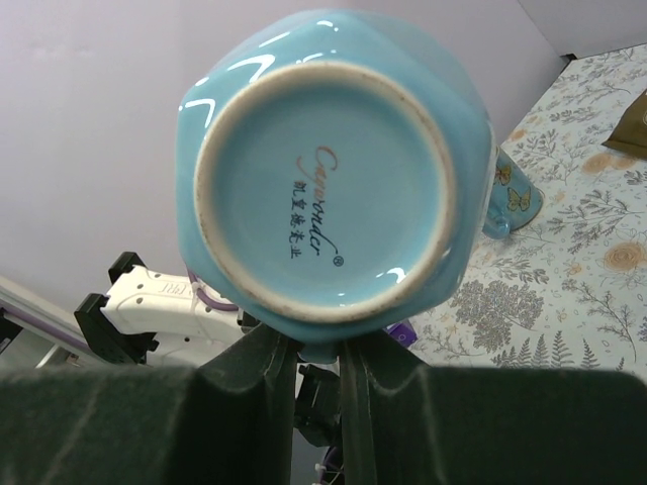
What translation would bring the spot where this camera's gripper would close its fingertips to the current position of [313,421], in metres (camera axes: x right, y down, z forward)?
(-0.011, 0.200, 0.346)

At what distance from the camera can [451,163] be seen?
64 millimetres

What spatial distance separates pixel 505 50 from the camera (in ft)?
2.63

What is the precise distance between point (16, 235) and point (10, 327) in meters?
0.21

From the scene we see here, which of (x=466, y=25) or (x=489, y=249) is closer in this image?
(x=489, y=249)

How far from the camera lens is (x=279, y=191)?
0.226 ft

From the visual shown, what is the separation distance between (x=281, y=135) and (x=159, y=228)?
29.01 inches

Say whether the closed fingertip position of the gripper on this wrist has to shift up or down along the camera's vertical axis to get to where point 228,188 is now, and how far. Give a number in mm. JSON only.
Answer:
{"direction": "up", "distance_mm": 29}

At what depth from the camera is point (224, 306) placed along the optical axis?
38.3cm

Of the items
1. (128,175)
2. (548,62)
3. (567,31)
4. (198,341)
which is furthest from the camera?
(548,62)

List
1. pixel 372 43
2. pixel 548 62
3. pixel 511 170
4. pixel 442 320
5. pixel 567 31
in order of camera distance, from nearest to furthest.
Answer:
pixel 372 43 < pixel 511 170 < pixel 442 320 < pixel 567 31 < pixel 548 62

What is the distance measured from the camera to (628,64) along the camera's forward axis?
640 millimetres

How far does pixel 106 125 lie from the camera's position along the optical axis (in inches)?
26.72

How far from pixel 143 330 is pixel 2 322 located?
1.740 ft

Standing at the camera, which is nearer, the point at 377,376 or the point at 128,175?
the point at 377,376

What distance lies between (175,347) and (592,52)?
2.939 feet

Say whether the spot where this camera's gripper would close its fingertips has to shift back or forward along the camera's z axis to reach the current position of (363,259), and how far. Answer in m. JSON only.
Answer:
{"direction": "back", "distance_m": 0.078}

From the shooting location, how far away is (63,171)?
0.68 meters

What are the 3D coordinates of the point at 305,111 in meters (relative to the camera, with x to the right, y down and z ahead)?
(-0.003, -0.022, 0.064)

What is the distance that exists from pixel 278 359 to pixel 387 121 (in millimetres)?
52

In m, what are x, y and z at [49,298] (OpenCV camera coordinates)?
(-0.508, 0.095, 0.726)

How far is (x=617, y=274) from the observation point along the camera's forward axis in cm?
43.7

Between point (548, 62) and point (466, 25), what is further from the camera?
point (548, 62)

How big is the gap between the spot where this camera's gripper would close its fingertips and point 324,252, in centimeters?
8.0

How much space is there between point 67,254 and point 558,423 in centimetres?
83.7

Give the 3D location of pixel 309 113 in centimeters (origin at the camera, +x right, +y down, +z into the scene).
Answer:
(-0.2, -2.1, 6.4)

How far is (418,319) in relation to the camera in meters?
0.66
